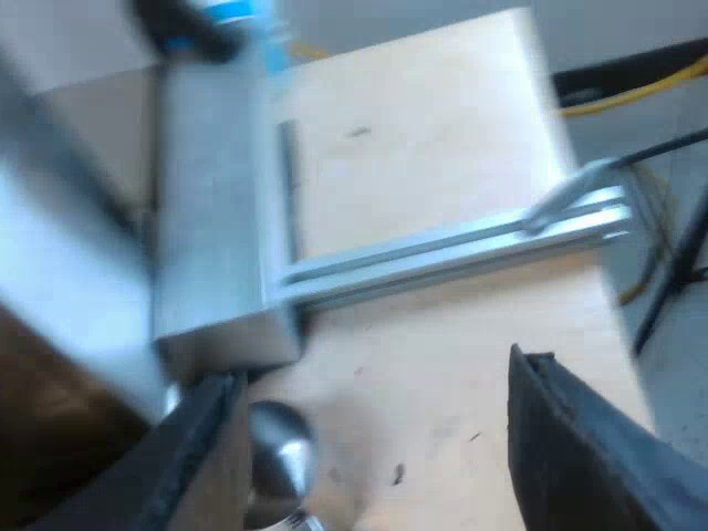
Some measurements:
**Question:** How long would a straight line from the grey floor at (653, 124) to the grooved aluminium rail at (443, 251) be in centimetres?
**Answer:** 109 centimeters.

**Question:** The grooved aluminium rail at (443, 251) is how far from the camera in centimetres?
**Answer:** 49 centimeters.

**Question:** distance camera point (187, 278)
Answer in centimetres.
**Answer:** 47 centimeters.

